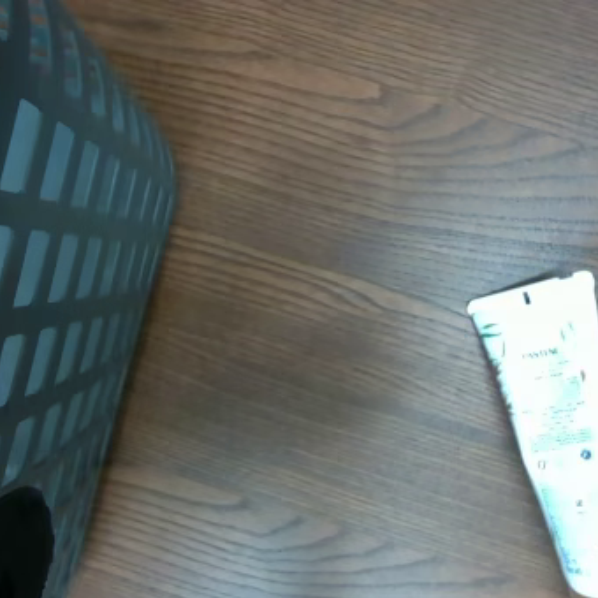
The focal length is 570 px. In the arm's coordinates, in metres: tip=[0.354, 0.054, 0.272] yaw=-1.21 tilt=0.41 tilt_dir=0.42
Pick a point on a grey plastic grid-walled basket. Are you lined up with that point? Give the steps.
Grey plastic grid-walled basket: pixel (7, 292)
Spot straight below the gripper: (351, 351)
Gap right in the picture ≈ -0.106 m
Gap up in the picture ≈ 0.037 m
Picture right, in the arm's axes = (cos(yaw), sin(yaw)) = (cos(-1.21), sin(-1.21)) = (0.353, -0.936)
Picture up, in the arm's axes = (-sin(yaw), cos(yaw)) = (0.936, 0.353)
Move = gap right × picture right + gap up × picture up = -0.106 × (0.353, -0.936) + 0.037 × (0.936, 0.353) = (-0.003, 0.112) m
Goal = tip + move = (0.354, 0.054) + (-0.003, 0.112) = (0.351, 0.166) m
Distance to move = √((-0.003)² + 0.112²) = 0.112 m
Lined up (within 0.02 m)? 0.112 ≥ 0.02, so no
